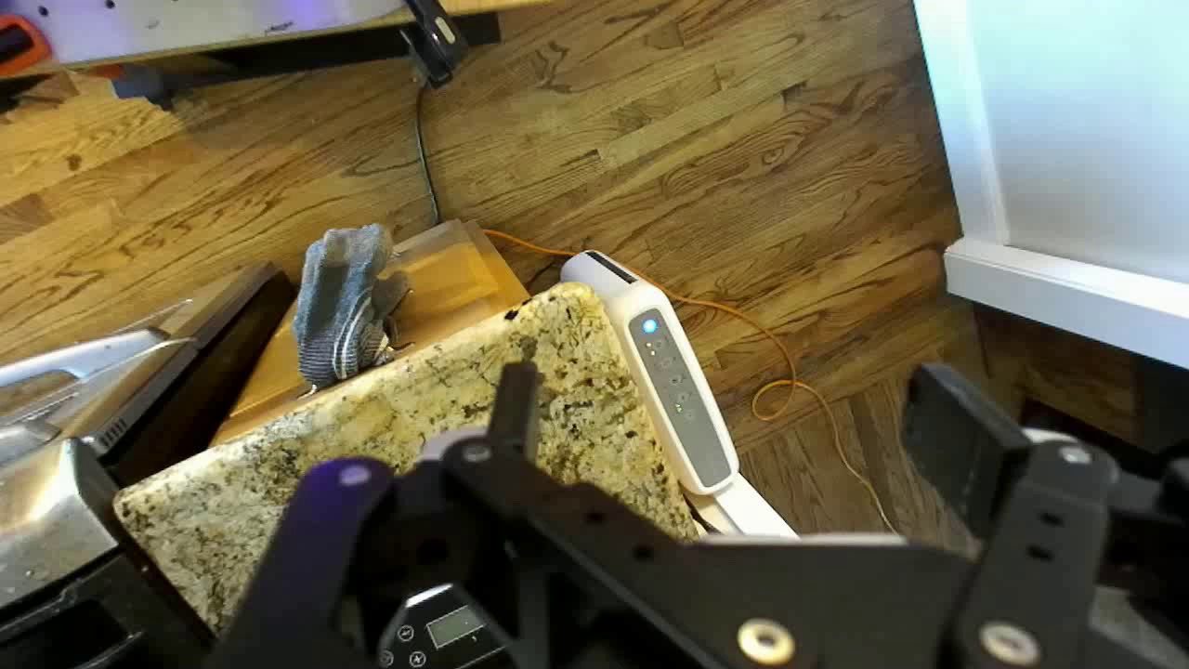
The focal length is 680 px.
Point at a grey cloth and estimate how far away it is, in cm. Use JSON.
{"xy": [343, 297], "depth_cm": 74.3}
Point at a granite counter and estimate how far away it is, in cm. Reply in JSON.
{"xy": [594, 390], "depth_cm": 63.1}
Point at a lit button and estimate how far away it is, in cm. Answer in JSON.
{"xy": [650, 327], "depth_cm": 114.4}
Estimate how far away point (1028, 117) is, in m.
1.51
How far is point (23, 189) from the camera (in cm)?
129.3
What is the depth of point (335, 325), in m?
0.68
